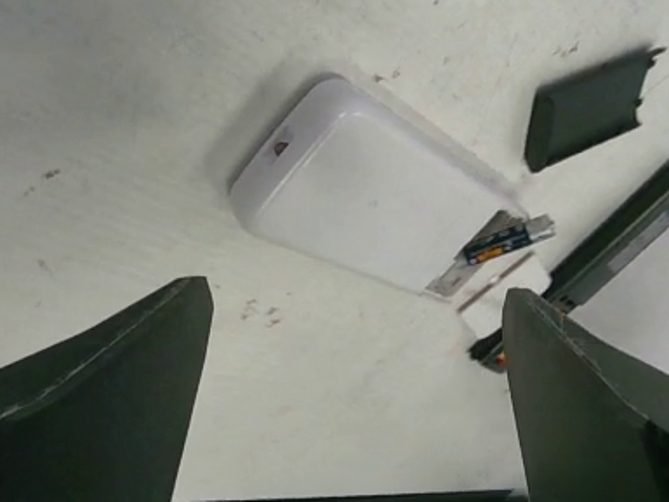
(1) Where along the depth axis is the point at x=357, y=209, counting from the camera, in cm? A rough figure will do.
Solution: 22 cm
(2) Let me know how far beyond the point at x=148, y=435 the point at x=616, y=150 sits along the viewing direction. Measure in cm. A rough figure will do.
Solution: 19 cm
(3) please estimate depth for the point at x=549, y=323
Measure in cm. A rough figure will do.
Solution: 11 cm
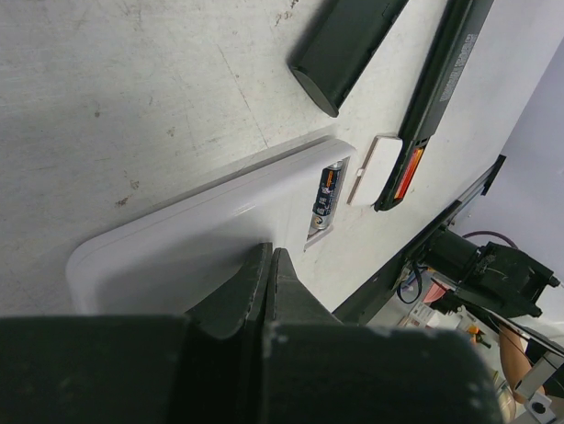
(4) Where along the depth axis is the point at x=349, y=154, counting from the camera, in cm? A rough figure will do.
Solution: 17 cm
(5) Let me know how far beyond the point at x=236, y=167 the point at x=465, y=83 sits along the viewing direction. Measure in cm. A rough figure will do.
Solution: 16 cm
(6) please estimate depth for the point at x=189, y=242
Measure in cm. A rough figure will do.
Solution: 11 cm
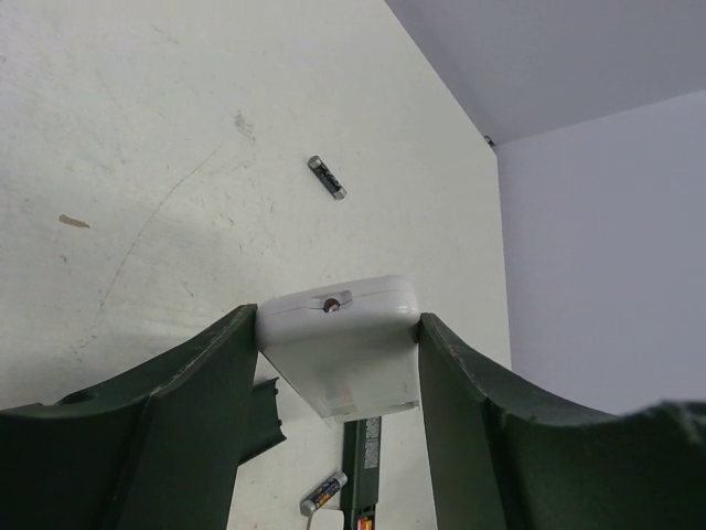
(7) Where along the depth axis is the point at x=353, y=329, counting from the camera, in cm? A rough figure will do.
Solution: 13 cm
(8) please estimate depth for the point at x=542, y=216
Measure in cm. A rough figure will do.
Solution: 79 cm
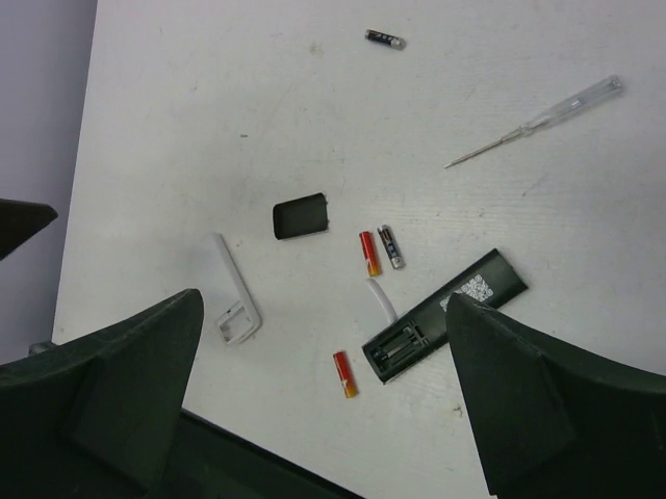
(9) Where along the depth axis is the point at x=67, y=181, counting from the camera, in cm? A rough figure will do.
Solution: 74 cm
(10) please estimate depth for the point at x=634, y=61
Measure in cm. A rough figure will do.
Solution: 29 cm
